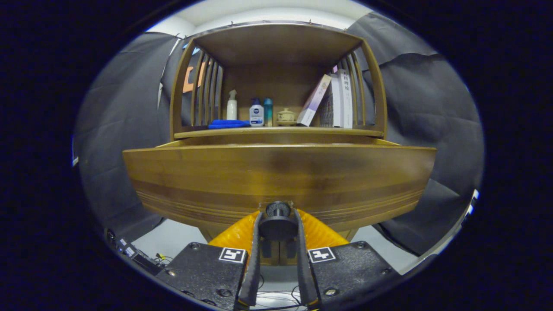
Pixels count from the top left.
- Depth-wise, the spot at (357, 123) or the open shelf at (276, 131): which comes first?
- The open shelf at (276, 131).
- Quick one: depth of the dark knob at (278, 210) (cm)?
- 12.5cm.
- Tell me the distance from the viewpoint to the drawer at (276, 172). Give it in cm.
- 13.5cm.
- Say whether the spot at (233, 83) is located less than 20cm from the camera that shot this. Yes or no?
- No.
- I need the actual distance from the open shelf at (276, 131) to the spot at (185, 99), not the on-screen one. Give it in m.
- 0.997m.
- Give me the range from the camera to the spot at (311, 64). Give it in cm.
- 51.5cm.
